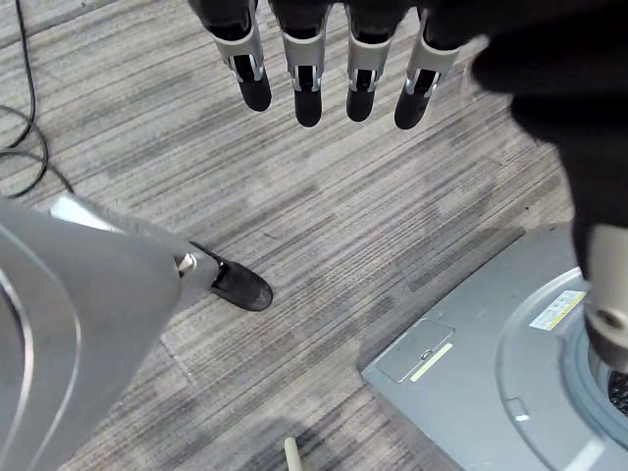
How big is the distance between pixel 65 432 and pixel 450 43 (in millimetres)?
216

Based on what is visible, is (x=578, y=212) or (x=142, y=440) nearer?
(x=578, y=212)

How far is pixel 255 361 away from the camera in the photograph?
0.559 meters

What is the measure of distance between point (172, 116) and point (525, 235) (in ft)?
2.750

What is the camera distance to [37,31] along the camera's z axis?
0.541 metres

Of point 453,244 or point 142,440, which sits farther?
point 453,244

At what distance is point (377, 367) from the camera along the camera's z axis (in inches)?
23.26

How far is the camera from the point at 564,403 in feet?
1.075

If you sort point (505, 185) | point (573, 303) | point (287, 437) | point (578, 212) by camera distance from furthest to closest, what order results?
1. point (505, 185)
2. point (287, 437)
3. point (573, 303)
4. point (578, 212)

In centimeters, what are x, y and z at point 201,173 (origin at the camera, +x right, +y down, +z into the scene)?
(-23.3, -13.7, 57.4)

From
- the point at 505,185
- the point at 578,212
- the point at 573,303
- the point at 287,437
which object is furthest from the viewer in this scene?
the point at 505,185

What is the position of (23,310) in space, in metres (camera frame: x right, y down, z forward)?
(-0.108, 0.024, 0.107)

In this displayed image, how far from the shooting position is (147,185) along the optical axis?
0.553m

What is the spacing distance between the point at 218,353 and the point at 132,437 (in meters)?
0.190

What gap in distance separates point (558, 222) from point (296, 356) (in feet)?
2.461

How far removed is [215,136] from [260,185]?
12.9 centimetres

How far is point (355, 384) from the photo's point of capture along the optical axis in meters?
0.591

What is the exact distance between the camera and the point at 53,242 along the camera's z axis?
0.134m

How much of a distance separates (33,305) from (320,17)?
14.8cm

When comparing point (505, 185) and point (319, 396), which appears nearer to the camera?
point (319, 396)

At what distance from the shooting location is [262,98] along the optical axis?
13.5 centimetres

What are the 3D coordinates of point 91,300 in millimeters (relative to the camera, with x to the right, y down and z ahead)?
(-108, 27, 139)

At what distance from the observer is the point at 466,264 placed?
2.245 feet
